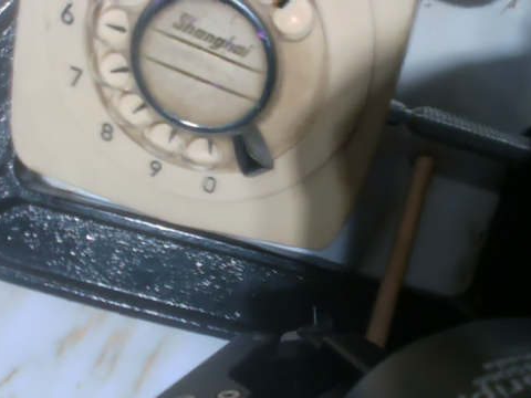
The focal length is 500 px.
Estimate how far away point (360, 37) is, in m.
0.162
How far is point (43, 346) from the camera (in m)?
0.233
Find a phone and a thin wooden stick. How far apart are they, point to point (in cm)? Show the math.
Phone: pixel (199, 105), depth ≈ 16.4 cm
Thin wooden stick: pixel (391, 285), depth ≈ 23.8 cm
Offset in the image plane ≈ 10.4 cm
Depth offset = 23.8 - 16.4 = 7.4 cm
Distance = sqrt(offset in the image plane^2 + depth offset^2) = sqrt(10.4^2 + 7.4^2) = 12.8 cm
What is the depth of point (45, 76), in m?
0.173
